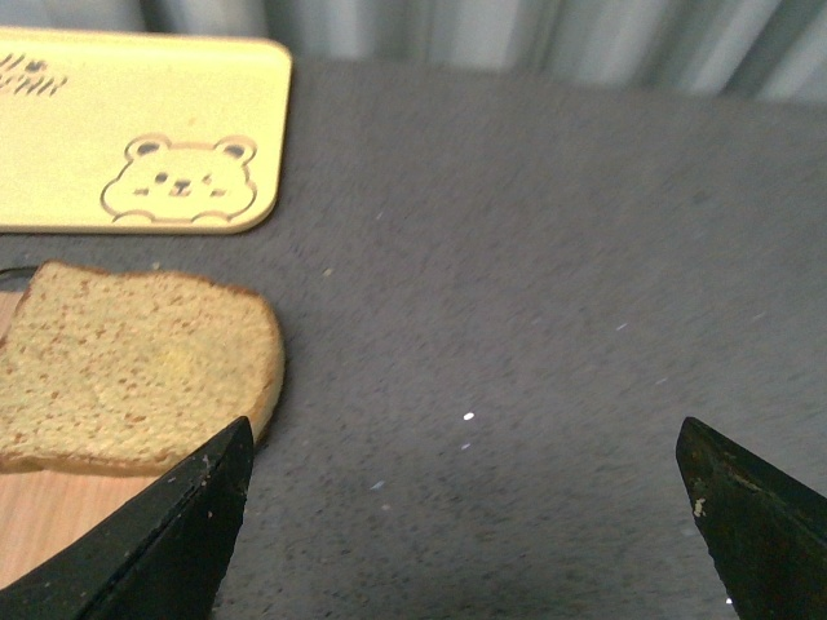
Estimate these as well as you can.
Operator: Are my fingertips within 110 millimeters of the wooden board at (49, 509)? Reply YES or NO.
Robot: NO
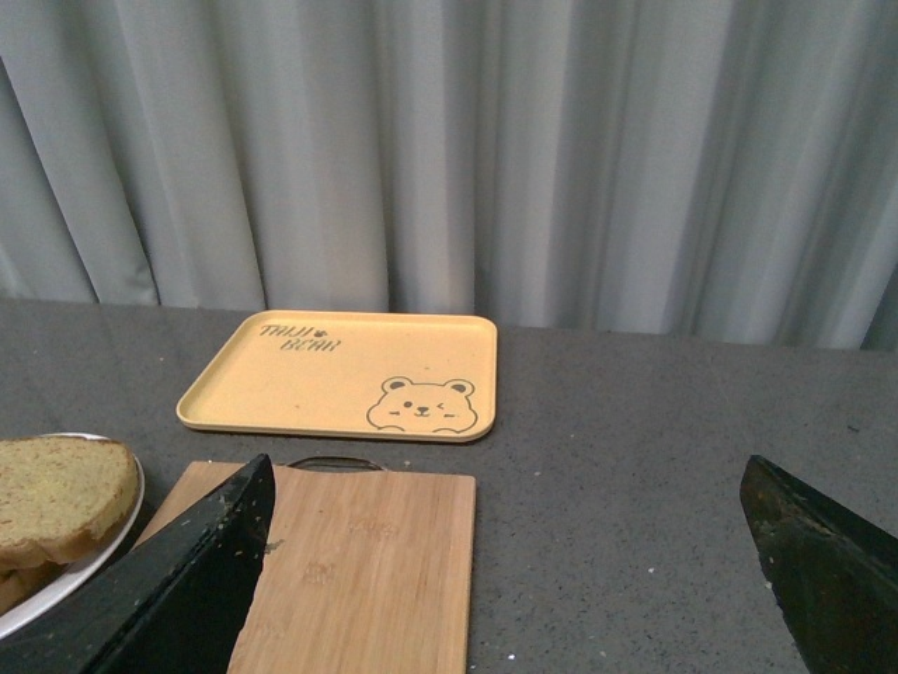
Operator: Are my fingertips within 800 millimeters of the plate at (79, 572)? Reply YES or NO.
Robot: YES
